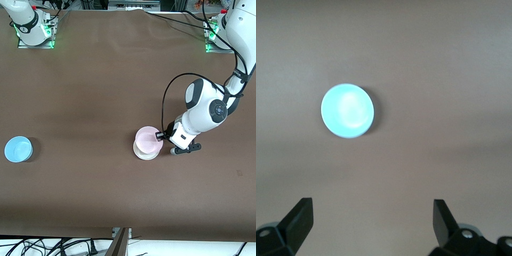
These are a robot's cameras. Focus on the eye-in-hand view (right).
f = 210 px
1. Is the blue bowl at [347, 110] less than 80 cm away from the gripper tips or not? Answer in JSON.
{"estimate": true}
